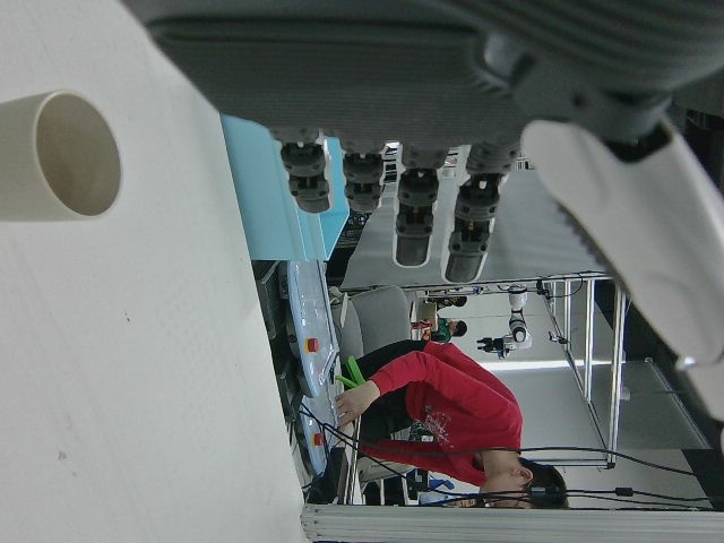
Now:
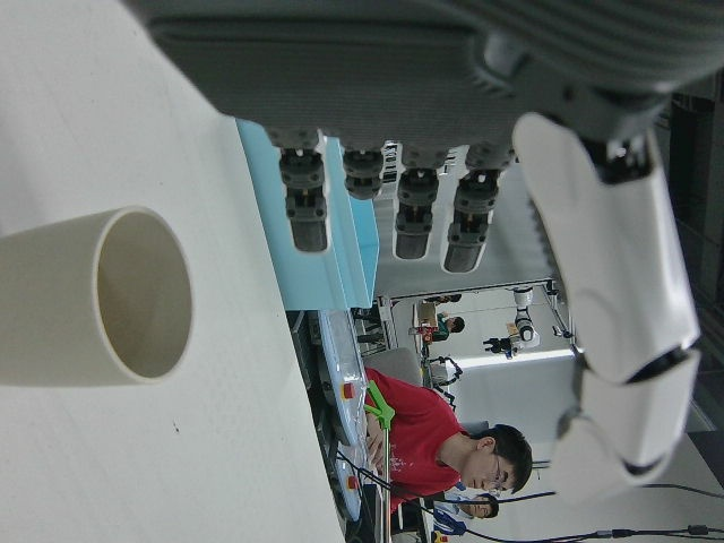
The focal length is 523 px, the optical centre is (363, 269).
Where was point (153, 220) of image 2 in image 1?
[89, 107]
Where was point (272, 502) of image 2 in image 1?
[219, 414]
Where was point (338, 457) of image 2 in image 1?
[304, 412]
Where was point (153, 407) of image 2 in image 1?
[107, 294]
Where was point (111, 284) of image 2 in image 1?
[62, 161]
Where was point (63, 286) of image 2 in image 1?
[13, 131]
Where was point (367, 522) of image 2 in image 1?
[330, 479]
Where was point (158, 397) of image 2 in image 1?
[113, 288]
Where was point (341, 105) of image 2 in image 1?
on the gripper
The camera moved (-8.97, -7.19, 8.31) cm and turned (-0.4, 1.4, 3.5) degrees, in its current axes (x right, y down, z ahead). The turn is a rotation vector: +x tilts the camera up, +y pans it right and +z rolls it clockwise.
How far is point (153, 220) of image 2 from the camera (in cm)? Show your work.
Same point in image 1: (89, 107)
Lens distortion: small
Corrected for the turn = (89, 107) rotated by (0.4, -1.4, -3.5) degrees = (62, 118)
Shift in y = 118 - 220 = -102 px
Pixels from centre = 118 - 269 = -151 px
Depth = (focal length * move down - pixels from centre * move ahead) / shift = (523 * (-7.19) - (-151) * 8.31) / (-102) = (-3760.37 - (-1254.81)) / (-102) = -2505.56 / (-102) = 24.6 cm
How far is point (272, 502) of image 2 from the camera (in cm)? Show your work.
Same point in image 1: (219, 414)
Lens distortion: small
Corrected for the turn = (219, 414) rotated by (0.4, -1.4, -3.5) degrees = (215, 420)
Shift in y = 420 - 502 = -82 px
Pixels from centre = 420 - 269 = 151 px
Depth = (focal length * move down - pixels from centre * move ahead) / shift = (523 * (-7.19) - 151 * 8.31) / (-82) = (-3760.37 - 1254.81) / (-82) = -5015.18 / (-82) = 61.2 cm
